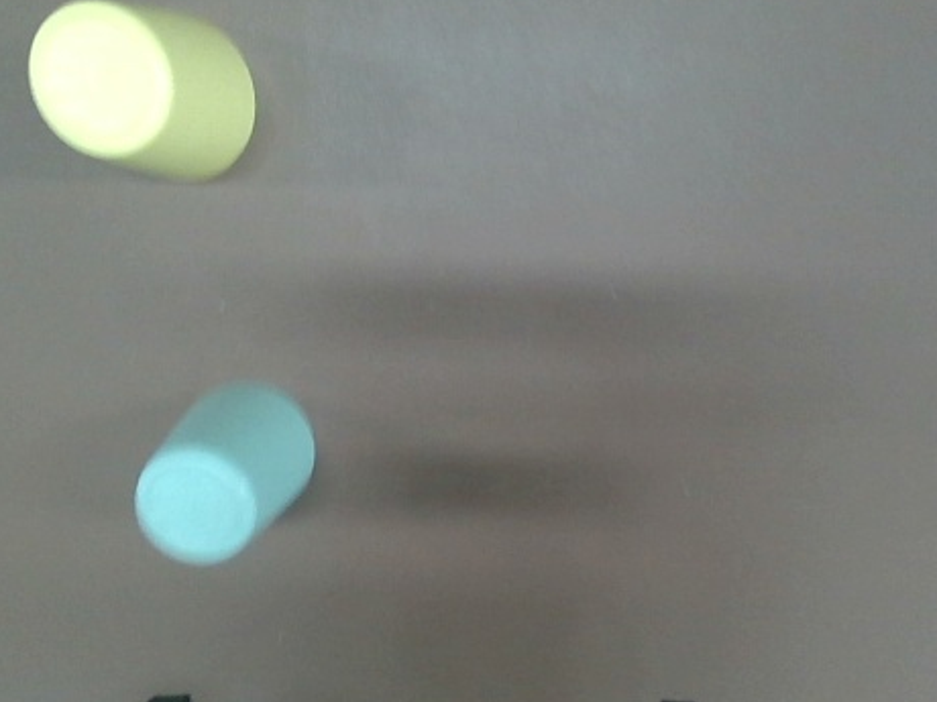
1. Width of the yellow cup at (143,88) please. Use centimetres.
~6.3 cm
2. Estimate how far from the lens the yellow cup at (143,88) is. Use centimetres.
~30.3 cm
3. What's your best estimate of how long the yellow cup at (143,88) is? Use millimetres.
~99 mm
